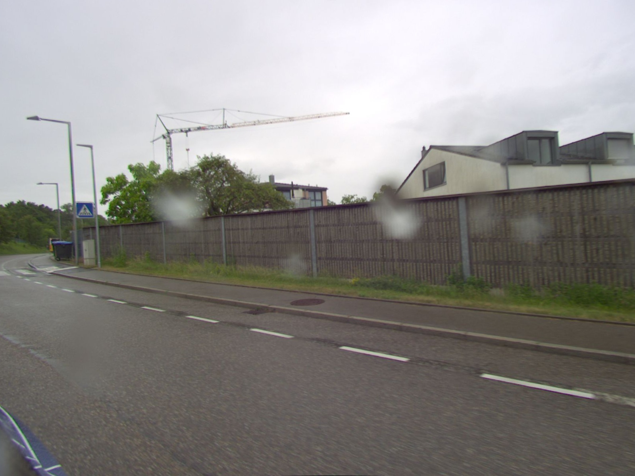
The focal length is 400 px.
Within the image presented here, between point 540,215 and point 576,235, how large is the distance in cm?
77

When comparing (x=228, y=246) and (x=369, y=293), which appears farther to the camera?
(x=228, y=246)

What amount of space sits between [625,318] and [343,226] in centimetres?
719

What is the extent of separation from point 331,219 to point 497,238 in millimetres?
4946

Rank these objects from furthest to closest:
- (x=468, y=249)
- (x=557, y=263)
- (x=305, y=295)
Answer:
(x=305, y=295) → (x=468, y=249) → (x=557, y=263)

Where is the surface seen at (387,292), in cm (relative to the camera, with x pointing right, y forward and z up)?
(174, 972, -132)

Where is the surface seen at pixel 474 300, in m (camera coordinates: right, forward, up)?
(3.45, 8.57, -1.33)

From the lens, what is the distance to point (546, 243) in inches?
317

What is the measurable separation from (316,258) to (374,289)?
288 cm

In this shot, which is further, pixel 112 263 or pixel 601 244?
pixel 112 263

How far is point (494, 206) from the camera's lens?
8760mm

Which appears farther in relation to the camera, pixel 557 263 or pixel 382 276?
pixel 382 276

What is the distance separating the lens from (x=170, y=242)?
18.9m

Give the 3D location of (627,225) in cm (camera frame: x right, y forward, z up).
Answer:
(578, 714, 22)

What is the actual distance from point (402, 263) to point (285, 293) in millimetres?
3150

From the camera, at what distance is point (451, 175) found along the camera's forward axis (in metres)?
21.1

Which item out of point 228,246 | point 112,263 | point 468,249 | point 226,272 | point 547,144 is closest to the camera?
point 468,249

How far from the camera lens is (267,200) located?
20.8 metres

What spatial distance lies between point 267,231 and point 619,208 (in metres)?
10.2

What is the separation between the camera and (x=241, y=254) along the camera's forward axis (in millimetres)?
15266

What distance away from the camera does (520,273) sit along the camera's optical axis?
8.42 metres

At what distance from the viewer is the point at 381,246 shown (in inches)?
428

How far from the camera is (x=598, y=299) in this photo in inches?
285
